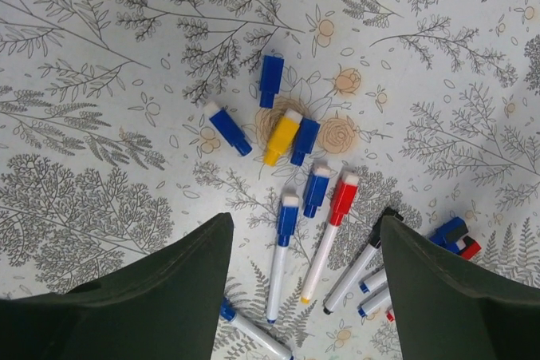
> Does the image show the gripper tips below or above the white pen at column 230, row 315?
Above
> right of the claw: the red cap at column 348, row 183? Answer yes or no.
Yes
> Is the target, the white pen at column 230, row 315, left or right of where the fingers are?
Left
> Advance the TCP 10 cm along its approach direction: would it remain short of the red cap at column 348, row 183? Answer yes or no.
No
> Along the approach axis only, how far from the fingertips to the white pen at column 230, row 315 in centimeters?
0.8 cm
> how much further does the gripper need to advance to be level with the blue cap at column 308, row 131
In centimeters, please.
9.5 cm
